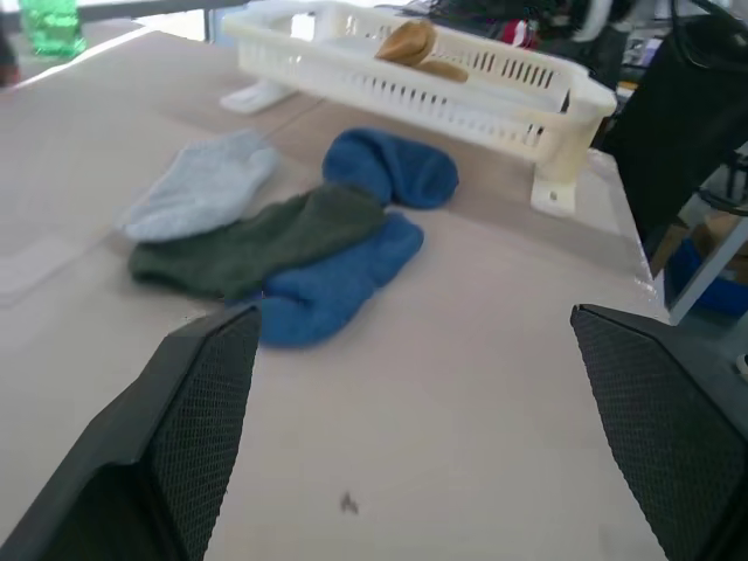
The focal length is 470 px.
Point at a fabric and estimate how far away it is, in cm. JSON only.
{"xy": [222, 263], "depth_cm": 27.9}
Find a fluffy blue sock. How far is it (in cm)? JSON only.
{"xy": [310, 303], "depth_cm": 26.5}
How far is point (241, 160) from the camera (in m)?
0.385
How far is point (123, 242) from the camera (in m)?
0.299
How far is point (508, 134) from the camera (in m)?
0.382
